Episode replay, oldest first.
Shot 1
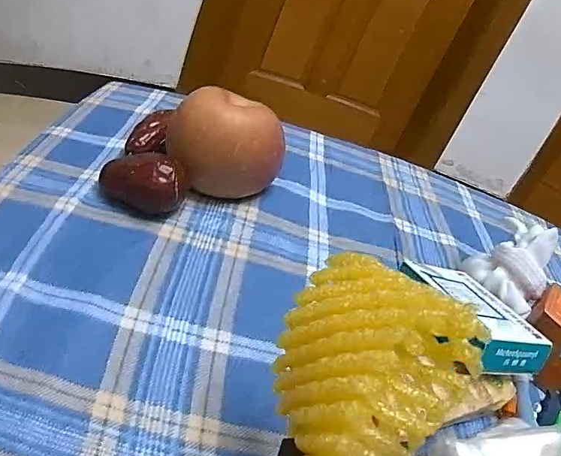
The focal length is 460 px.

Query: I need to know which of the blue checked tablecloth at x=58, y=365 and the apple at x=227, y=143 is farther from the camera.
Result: The apple
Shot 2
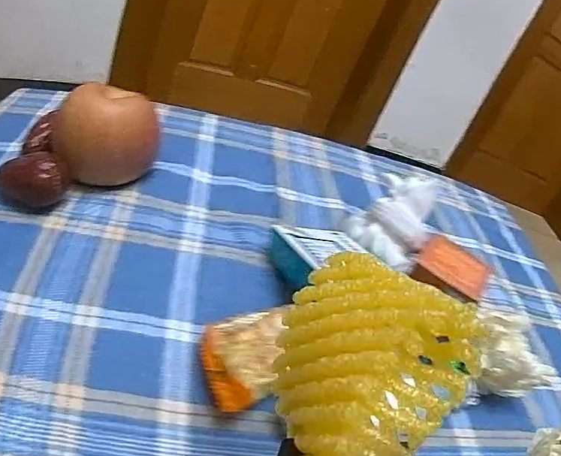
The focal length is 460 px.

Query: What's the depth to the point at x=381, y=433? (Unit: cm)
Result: 8.9 cm
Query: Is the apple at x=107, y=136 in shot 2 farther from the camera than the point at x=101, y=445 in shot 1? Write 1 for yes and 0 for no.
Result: 1
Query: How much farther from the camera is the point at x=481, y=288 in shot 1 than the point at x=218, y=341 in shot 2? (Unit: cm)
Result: 5.1 cm
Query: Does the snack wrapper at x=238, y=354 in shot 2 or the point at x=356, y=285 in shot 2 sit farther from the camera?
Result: The snack wrapper at x=238, y=354 in shot 2
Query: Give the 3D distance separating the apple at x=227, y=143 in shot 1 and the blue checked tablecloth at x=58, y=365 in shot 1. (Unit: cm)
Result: 15.1 cm
